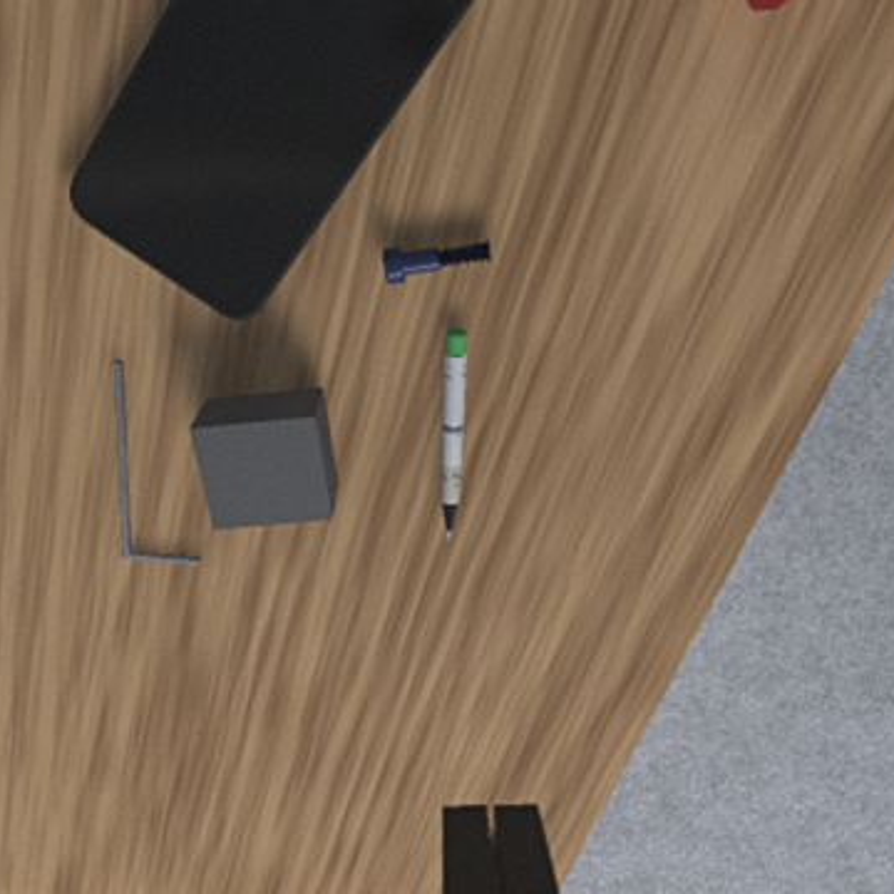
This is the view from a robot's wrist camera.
Depth-wise, along the approach, the hex key seen at 125,483 lies in front of the fingers by two hundred nineteen millimetres.
Horizontally, the phone seen at 249,132 is offset from the gripper to the left.
The side offset from the fingertips to the hex key seen at 125,483 works out to one hundred eighteen millimetres left.
From the wrist cam's viewpoint, getting the tool on the bolt seen at 430,259 means going up.
